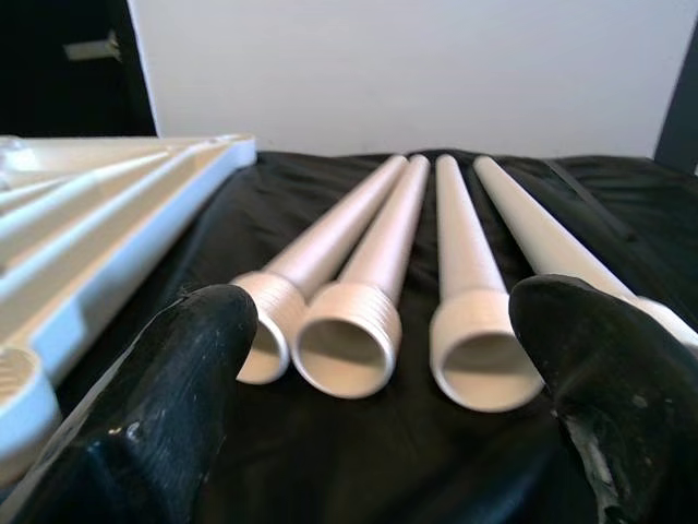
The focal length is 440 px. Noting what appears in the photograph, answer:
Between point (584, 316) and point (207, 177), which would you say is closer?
point (584, 316)

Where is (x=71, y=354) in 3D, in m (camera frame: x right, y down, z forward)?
(-0.152, 0.052, 0.239)

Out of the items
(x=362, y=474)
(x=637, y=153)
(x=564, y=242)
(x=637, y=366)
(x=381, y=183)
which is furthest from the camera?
(x=637, y=153)

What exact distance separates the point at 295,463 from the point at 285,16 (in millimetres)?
724

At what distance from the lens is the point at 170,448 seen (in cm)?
6.2

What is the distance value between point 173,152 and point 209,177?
9.4 centimetres

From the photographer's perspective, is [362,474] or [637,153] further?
[637,153]

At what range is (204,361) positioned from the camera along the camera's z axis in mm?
71

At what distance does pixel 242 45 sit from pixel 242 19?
4.0cm

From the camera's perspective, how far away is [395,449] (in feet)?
0.628

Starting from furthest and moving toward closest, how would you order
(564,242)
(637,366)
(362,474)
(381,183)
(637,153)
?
(637,153) > (381,183) > (564,242) > (362,474) > (637,366)

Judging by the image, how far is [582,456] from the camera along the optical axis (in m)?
0.075

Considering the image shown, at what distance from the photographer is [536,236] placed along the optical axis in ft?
0.982

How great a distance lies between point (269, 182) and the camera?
0.534m

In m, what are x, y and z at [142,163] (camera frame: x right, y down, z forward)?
(-0.249, -0.114, 0.523)

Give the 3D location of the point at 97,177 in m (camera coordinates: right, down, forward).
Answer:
(-0.290, -0.094, 0.502)

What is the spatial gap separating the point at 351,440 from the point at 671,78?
2.503ft

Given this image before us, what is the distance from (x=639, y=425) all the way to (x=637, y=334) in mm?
13

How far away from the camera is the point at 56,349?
227mm

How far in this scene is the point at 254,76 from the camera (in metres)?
0.746

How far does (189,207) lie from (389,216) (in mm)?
204

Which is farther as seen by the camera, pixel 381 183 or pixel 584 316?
pixel 381 183

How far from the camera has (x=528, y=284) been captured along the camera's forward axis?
9.2cm
